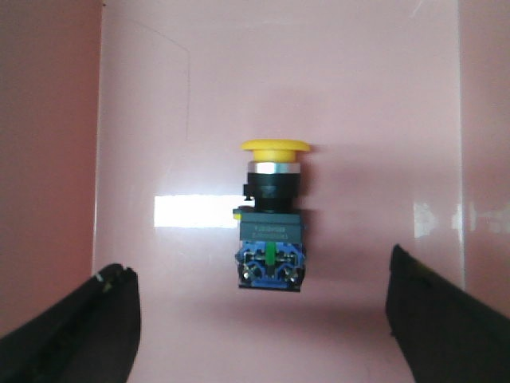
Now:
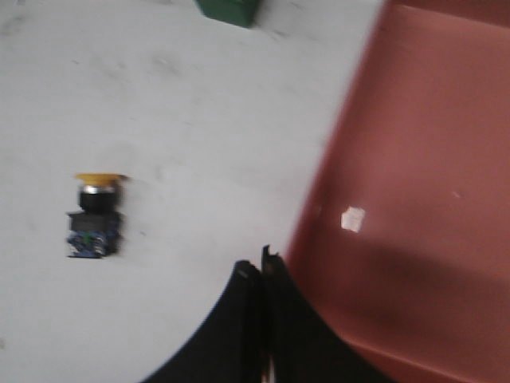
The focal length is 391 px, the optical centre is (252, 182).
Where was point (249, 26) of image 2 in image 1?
out of view
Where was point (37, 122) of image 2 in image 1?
out of view
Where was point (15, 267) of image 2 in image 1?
out of view
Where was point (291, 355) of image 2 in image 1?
on the gripper
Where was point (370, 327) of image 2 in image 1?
out of view
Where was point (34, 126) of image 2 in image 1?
out of view
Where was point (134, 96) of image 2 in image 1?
out of view
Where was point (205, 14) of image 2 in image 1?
out of view
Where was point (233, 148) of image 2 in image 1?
out of view
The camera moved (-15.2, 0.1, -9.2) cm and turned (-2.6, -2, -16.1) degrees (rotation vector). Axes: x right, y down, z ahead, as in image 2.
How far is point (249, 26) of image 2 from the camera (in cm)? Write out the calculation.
Same point in image 1: out of view, so can't triangulate
Depth ≈ 36.0 cm
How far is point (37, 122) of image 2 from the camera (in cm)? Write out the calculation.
Same point in image 1: out of view, so can't triangulate
Depth ≈ 38.6 cm
